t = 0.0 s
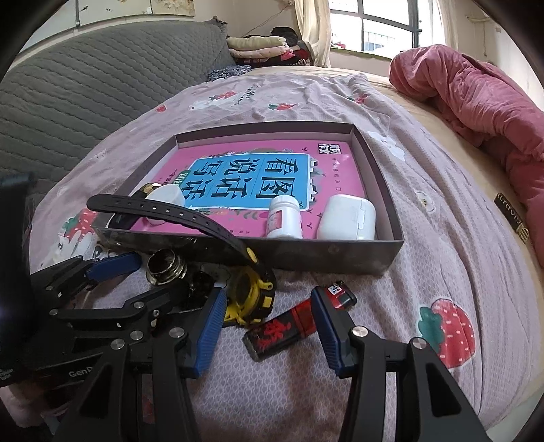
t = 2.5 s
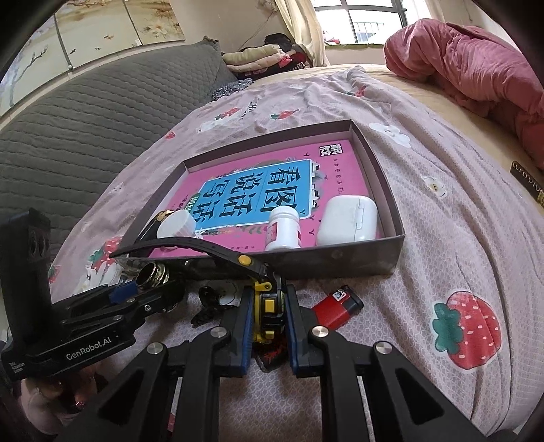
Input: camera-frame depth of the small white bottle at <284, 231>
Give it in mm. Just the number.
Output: 148
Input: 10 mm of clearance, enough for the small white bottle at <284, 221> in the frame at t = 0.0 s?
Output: No.
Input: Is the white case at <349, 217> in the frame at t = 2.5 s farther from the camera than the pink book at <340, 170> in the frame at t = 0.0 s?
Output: No.
